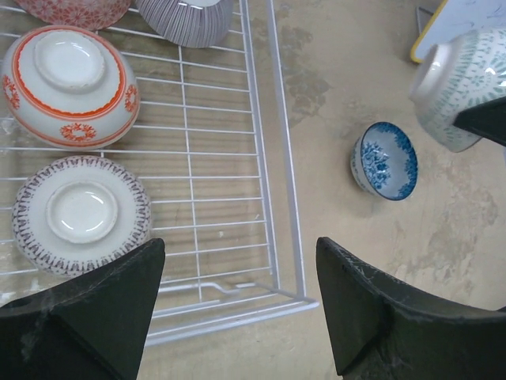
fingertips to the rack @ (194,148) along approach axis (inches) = 8.6
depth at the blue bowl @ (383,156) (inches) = 19.6
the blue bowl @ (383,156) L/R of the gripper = right
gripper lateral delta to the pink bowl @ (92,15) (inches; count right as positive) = -5.8
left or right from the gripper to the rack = left
